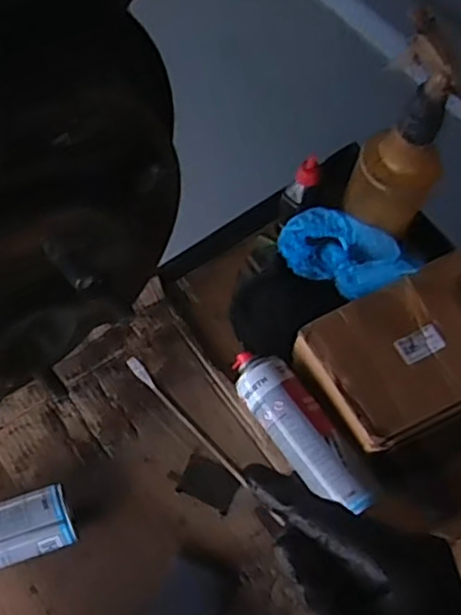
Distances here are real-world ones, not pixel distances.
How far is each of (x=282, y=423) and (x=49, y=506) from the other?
0.875 ft

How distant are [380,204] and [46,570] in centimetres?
54.3

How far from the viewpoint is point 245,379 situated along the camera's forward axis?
745 millimetres

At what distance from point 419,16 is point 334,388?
0.36 m

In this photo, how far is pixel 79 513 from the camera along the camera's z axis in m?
0.69

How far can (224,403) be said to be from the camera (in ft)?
2.53

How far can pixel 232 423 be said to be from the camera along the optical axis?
76.3 cm

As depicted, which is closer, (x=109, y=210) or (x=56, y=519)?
(x=109, y=210)

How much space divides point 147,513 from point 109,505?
0.140ft

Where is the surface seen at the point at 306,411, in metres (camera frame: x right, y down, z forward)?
(0.084, 0.116, 0.721)

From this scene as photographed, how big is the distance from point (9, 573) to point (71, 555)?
6.9 cm

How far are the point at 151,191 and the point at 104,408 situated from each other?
427 mm

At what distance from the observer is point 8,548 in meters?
0.62

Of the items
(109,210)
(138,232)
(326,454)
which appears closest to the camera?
(109,210)

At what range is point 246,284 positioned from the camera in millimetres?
858

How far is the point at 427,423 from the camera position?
70.8 cm

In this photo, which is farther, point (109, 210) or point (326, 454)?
point (326, 454)

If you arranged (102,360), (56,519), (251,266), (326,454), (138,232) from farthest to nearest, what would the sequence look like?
(251,266), (102,360), (326,454), (56,519), (138,232)

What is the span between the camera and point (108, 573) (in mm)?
670

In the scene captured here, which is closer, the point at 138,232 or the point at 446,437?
the point at 138,232

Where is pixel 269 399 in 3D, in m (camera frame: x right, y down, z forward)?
(0.043, 0.102, 0.721)

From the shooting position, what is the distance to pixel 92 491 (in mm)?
703

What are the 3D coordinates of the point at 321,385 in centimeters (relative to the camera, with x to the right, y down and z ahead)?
(10.1, 8.8, 73.7)
